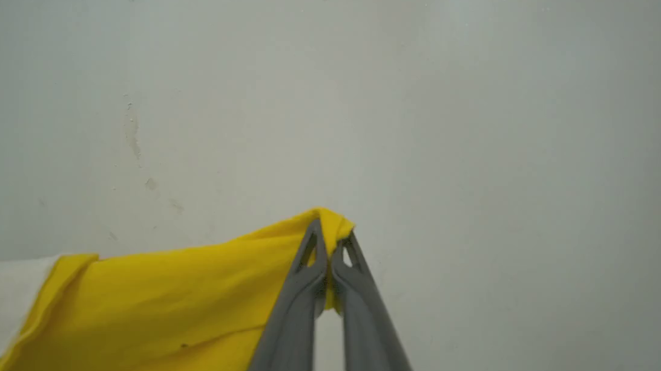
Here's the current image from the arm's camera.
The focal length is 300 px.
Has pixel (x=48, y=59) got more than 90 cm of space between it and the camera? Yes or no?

No

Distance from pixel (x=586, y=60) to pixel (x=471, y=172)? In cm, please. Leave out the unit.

21.0

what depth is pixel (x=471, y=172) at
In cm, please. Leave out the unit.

38.9

